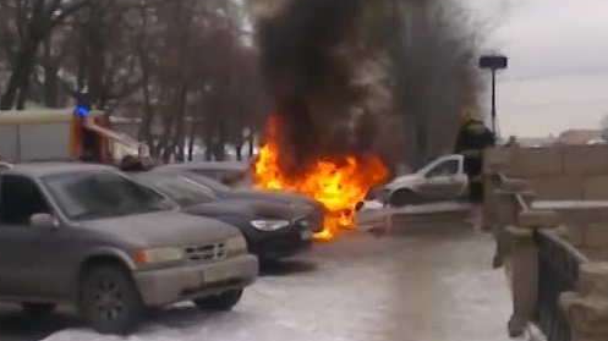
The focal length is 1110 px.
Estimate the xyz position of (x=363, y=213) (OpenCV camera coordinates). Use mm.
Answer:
(1466, 1047, 27177)

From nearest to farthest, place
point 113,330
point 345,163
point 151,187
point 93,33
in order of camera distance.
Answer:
point 113,330 < point 151,187 < point 345,163 < point 93,33

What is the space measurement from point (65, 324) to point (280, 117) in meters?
12.8

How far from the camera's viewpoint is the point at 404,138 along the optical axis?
3653cm

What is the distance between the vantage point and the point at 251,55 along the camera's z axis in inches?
1083

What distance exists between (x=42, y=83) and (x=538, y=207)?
2665cm

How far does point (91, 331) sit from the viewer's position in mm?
10044

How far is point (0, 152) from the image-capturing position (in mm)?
23876

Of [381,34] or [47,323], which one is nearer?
[47,323]

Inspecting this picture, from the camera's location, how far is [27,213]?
427 inches

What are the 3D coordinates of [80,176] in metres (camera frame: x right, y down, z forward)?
(-2.28, 0.06, 11.30)

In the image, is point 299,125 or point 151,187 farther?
point 299,125

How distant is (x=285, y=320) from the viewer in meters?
10.8

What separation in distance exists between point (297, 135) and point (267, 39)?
7.50 ft

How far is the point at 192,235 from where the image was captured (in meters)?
10.5

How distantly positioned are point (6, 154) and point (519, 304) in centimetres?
1610

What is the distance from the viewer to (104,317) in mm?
10078

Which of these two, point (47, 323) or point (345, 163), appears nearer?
point (47, 323)

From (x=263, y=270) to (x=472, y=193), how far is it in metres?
11.8

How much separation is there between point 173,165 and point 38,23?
14.1 meters

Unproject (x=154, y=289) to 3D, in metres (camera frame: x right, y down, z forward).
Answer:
(-1.33, 1.06, 9.89)

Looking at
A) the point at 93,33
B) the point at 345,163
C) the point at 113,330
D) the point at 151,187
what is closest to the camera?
the point at 113,330

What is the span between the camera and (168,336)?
9859 millimetres
